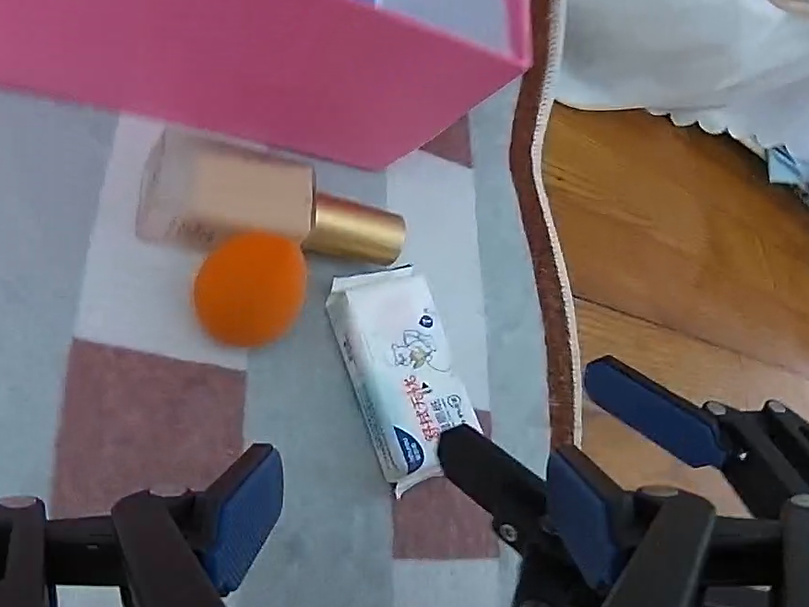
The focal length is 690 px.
which direction does the white tissue pack need to be dragged to reach the orange ball, right or left?
=> Left.
To get the white tissue pack onto the pink box at (146, 6), is the required image direction down or up?
=> Up.
Direction check: does moving the pink box at (146, 6) to the white tissue pack mean going left or right in the image?
=> Right.
Judging by the image, which way, down or up, should the pink box at (146, 6) go to reach the orange ball?
=> Down.
